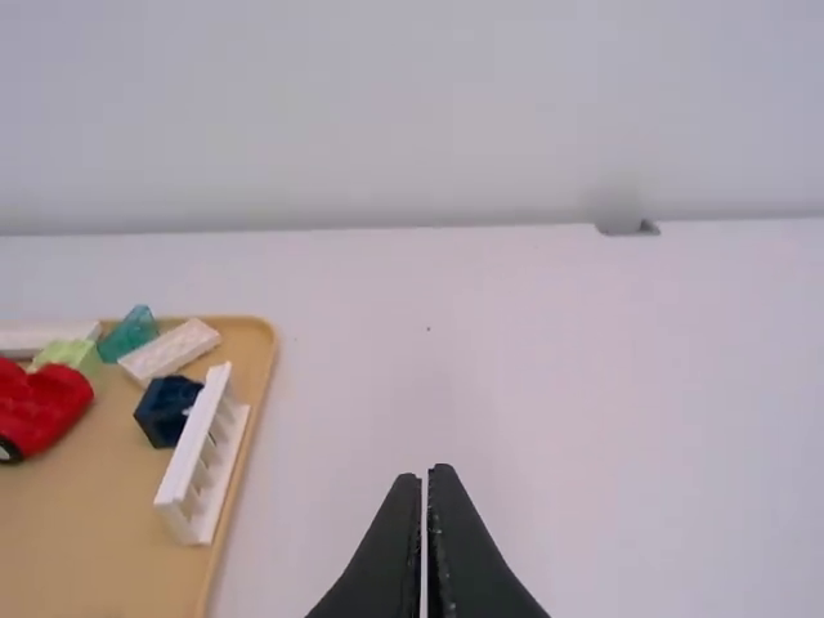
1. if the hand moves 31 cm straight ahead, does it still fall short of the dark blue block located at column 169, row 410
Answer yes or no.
no
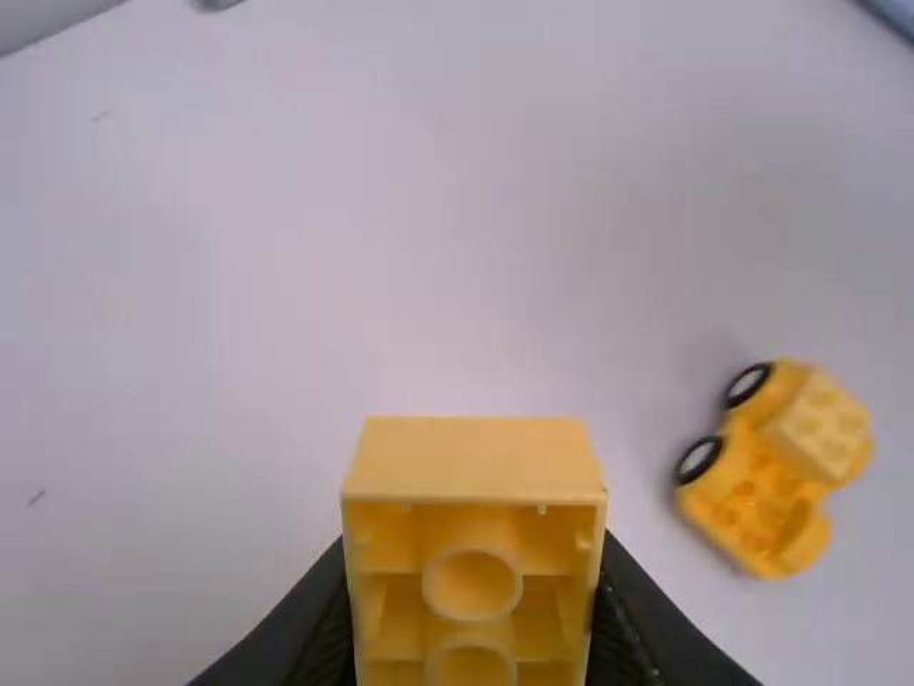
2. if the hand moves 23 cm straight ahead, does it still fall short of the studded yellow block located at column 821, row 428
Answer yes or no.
no
